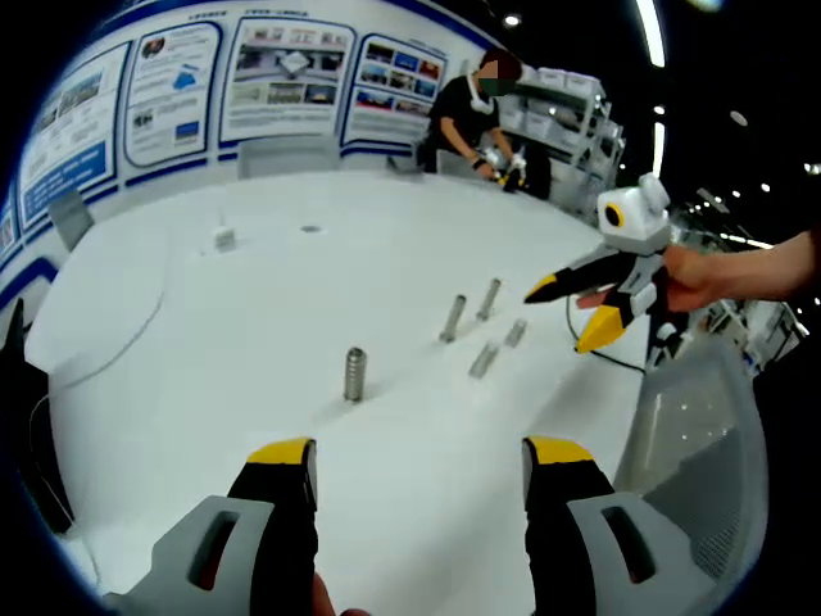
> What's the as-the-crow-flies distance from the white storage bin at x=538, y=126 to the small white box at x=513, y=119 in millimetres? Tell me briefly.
roughly 264 millimetres
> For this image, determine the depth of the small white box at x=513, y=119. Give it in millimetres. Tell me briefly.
2014 millimetres from the camera.
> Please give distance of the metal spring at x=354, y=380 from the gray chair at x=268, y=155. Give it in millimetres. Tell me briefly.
Somewhere around 984 millimetres.
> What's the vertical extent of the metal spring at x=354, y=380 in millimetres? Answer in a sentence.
It's 57 millimetres tall.
